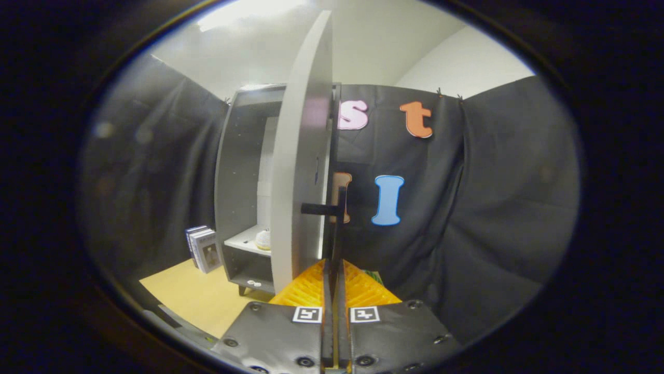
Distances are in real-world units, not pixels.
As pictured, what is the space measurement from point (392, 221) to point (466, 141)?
2.040ft

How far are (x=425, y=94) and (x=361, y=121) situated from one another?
16.71 inches

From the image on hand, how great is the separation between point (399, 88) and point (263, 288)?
1257 millimetres

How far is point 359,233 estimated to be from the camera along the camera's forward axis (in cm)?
84.9

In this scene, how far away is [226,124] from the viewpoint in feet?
1.335

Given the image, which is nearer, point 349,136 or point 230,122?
point 230,122

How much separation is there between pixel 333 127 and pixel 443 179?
1.943ft

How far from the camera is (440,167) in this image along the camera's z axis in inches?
27.46

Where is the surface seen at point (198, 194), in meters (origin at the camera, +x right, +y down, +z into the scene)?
(-0.886, 0.005, 0.829)

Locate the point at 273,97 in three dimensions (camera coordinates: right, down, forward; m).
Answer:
(-0.191, -0.333, 0.409)

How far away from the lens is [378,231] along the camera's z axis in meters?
0.827

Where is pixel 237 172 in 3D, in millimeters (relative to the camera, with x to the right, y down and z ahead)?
(-365, -91, 544)

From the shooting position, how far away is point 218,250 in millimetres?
712

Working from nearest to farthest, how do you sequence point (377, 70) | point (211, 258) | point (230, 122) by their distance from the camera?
point (230, 122)
point (211, 258)
point (377, 70)

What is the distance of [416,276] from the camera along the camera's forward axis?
0.797 metres

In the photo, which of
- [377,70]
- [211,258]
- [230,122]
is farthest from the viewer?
[377,70]

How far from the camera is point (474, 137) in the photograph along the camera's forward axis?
23.49 inches

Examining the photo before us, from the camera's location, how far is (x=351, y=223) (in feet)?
2.810

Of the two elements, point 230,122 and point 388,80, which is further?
point 388,80

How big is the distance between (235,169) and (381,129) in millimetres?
690

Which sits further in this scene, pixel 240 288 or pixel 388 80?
pixel 388 80

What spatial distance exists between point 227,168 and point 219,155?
70 millimetres

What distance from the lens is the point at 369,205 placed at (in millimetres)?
828
